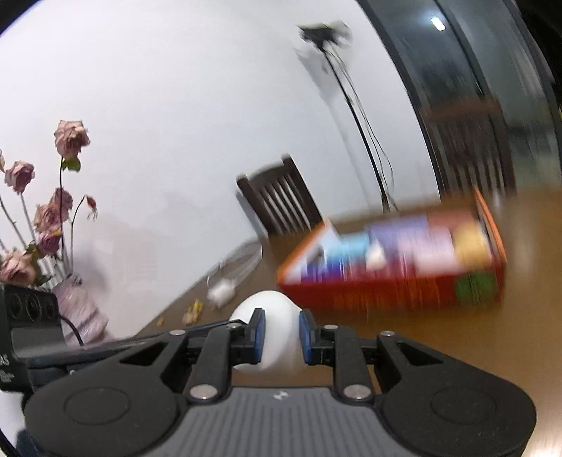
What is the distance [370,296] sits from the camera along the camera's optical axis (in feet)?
1.069

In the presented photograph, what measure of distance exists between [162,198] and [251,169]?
439mm

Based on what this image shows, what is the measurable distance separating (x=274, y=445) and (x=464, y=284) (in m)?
0.294

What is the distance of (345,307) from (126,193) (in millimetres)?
662

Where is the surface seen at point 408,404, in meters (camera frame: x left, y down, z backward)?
(-0.029, 0.035, -0.048)

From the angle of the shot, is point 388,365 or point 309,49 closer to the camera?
point 388,365

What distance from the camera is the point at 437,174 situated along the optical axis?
1.587 meters

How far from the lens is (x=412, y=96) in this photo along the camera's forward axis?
142.2 cm

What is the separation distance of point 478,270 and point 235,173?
0.920 m

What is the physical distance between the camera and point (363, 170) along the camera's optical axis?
1.857 meters

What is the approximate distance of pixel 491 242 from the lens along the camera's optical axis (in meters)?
0.260

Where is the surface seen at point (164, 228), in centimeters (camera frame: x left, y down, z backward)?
(36.2, -7.7, -73.9)

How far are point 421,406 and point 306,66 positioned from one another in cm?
209.4

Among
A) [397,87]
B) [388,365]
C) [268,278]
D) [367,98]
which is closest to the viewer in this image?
[388,365]

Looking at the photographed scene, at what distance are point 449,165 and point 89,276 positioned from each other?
144.7cm

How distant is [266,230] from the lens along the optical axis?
108.2 centimetres

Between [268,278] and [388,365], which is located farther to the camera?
[268,278]

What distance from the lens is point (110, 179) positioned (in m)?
0.608

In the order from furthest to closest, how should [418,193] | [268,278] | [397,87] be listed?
[418,193], [397,87], [268,278]

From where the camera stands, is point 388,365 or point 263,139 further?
point 263,139

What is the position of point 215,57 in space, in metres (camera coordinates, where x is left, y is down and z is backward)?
(0.310, -0.911, -0.930)

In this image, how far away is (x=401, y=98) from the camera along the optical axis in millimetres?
1424

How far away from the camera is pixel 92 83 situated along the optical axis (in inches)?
20.73
